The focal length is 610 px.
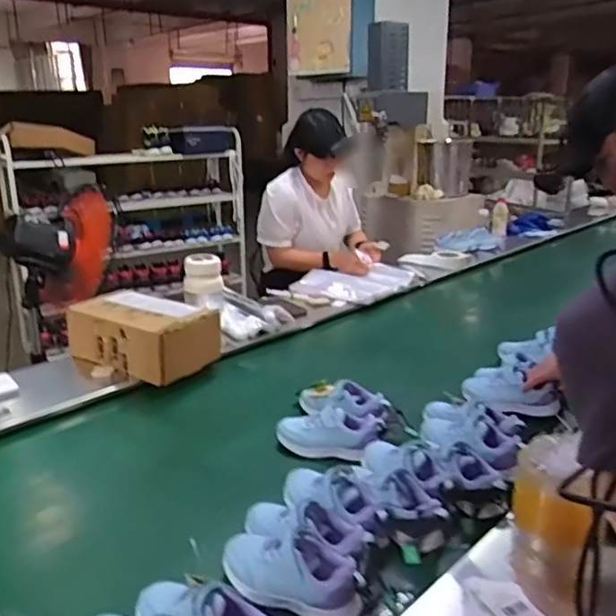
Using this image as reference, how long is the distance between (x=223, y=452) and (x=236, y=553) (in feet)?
0.960

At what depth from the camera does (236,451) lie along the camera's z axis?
3.477ft

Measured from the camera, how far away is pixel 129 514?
38.43 inches

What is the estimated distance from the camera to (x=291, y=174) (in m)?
2.131

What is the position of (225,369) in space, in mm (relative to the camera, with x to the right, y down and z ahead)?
(-195, 142, 1415)

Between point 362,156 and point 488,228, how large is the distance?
653 millimetres

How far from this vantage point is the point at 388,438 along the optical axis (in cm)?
107.8

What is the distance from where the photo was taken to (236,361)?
1467 mm

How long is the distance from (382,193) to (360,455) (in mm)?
2044

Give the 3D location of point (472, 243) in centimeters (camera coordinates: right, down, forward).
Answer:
(66.5, -26.5, 252.5)

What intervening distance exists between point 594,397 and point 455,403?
0.659m

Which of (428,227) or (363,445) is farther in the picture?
(428,227)

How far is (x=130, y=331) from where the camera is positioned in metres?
1.263

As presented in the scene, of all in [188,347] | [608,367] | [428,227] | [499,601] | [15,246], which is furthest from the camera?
[428,227]

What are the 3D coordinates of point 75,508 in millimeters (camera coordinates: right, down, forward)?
(-389, 334, 999)

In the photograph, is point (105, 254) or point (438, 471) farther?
point (105, 254)

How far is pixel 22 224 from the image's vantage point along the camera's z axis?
1746 mm

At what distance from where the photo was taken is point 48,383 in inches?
50.07

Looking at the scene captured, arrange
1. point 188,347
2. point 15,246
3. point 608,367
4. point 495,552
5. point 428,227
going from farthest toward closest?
point 428,227
point 15,246
point 188,347
point 495,552
point 608,367

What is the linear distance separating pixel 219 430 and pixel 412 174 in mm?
1977

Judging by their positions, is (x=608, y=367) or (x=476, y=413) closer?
(x=608, y=367)

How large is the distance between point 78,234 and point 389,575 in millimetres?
1472

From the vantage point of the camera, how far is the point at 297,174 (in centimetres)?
213.4
